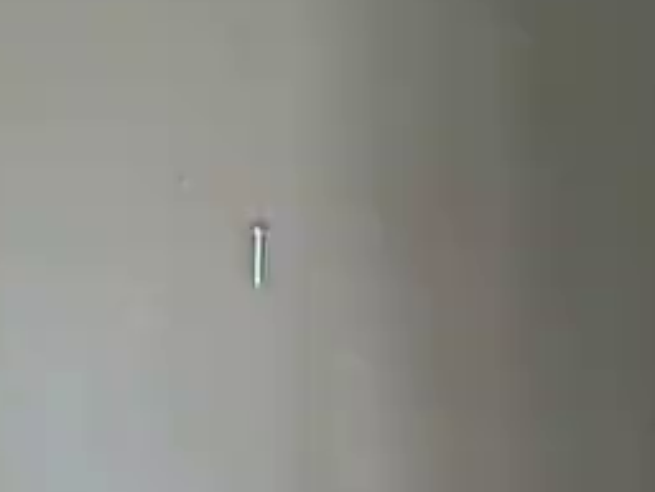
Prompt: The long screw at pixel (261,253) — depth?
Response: About 22.7 inches from the camera.

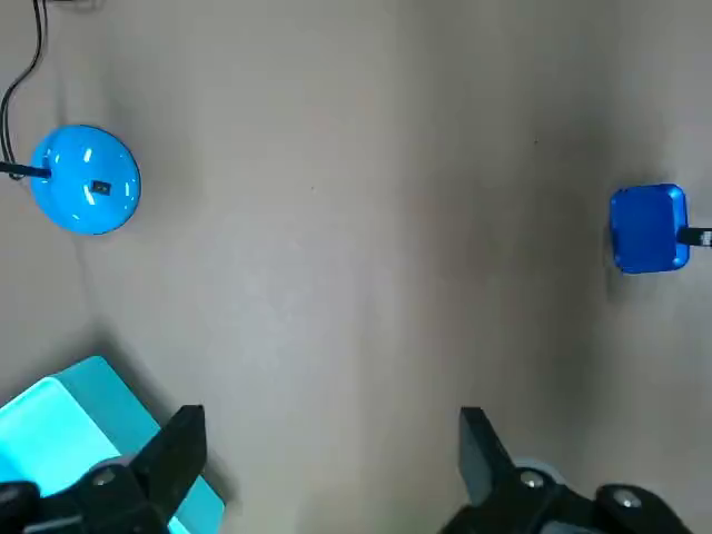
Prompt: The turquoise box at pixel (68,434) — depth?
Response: About 24.7 inches from the camera.

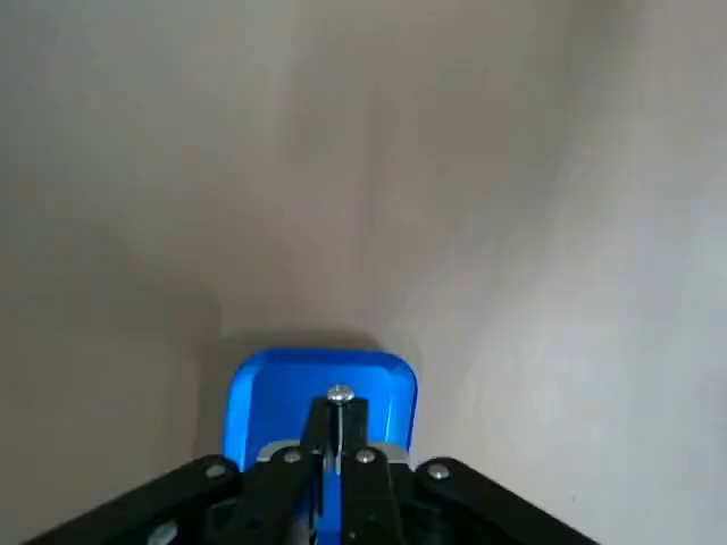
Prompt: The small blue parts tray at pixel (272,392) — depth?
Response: About 7.6 inches from the camera.

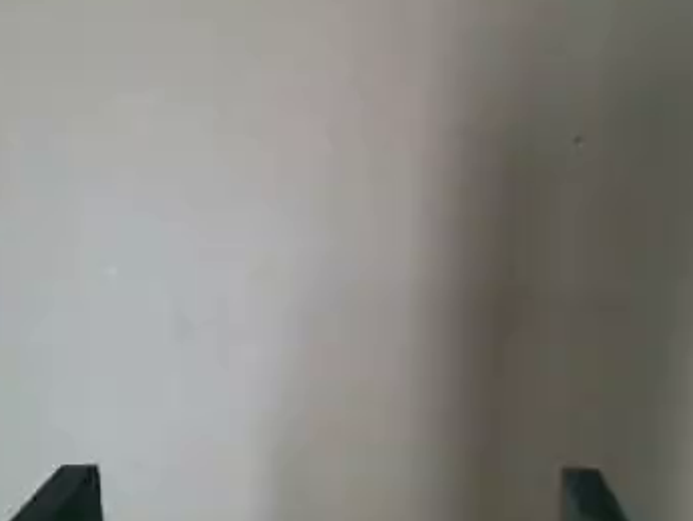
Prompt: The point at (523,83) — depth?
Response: About 21.6 inches from the camera.

